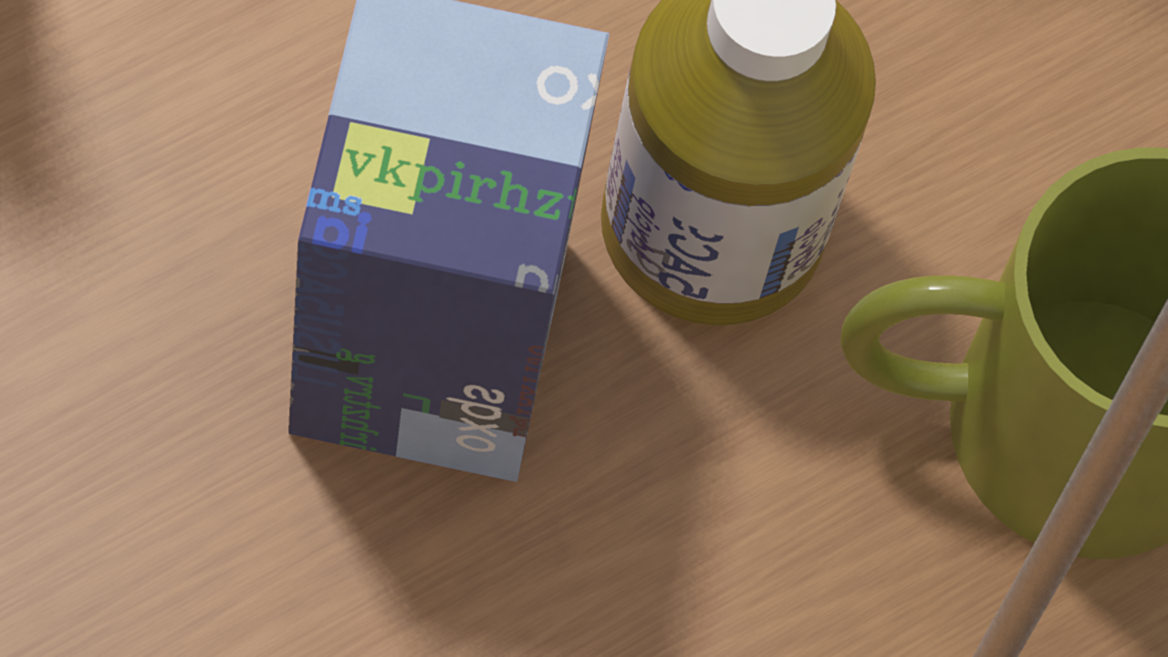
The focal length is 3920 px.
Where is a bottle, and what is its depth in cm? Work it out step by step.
Position in the image: (735, 152)
Endpoints: (617, 130), (847, 179)
Size in the image = √((847 - 617)² + (179 - 130)²) = 235 px
Actual size ≈ 6.1 cm
Depth = focal length × actual size / size in the image = 3920 × 6.1 / 235 = 101.8 cm
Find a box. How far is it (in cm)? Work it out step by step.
Position in the image: (440, 231)
Endpoints: (306, 203), (564, 257)
Size in the image = √((564 - 306)² + (257 - 203)²) = 264 px
Actual size ≈ 6.2 cm
Depth = focal length × actual size / size in the image = 3920 × 6.2 / 264 = 92.1 cm
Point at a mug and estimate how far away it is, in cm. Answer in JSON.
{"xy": [1013, 371], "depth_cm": 98.4}
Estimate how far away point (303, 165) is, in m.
1.07
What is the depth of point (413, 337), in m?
0.96
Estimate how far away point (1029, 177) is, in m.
1.09
